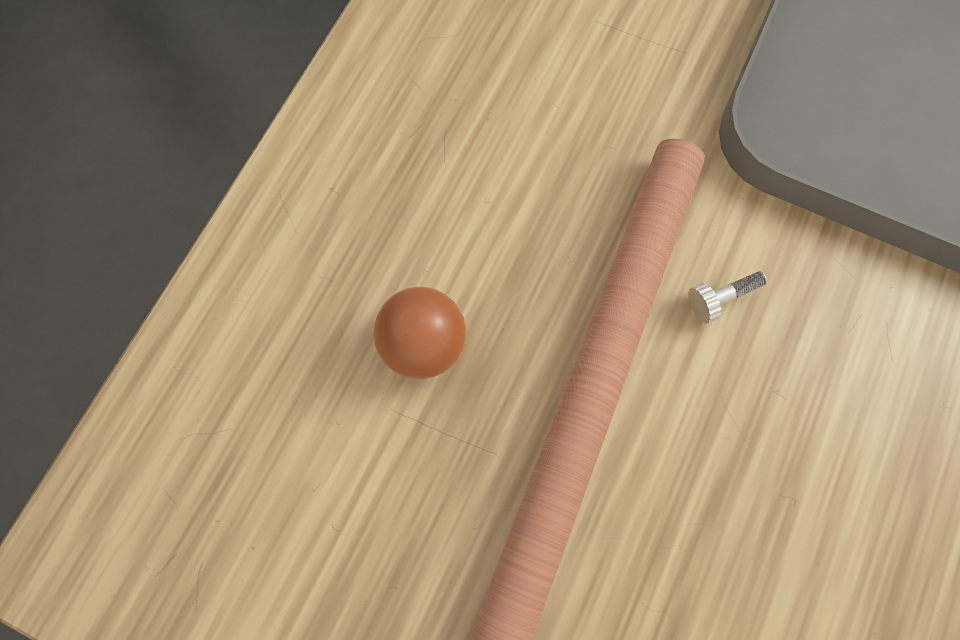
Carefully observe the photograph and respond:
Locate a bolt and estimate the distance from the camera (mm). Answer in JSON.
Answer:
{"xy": [712, 299], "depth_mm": 339}

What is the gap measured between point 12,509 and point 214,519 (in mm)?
1034

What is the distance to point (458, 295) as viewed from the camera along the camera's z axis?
35.9 cm

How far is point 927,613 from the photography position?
319 mm

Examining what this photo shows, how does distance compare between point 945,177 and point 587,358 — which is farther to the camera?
point 945,177

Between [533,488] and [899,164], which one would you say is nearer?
[533,488]

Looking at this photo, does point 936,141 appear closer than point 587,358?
No

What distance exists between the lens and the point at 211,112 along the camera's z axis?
133.2cm

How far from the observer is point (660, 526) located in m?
0.328

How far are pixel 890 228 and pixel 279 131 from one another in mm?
318

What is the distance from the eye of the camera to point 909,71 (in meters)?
0.393

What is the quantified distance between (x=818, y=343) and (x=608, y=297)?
0.361 ft

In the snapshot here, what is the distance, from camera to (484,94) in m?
0.391

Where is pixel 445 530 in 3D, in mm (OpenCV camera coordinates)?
(-16, 96, 327)

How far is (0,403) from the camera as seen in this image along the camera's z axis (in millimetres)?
1178

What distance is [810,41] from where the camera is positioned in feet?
1.306

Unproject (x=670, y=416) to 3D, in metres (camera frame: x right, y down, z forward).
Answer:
(0.091, 0.046, 0.342)

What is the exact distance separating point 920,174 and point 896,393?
0.392ft
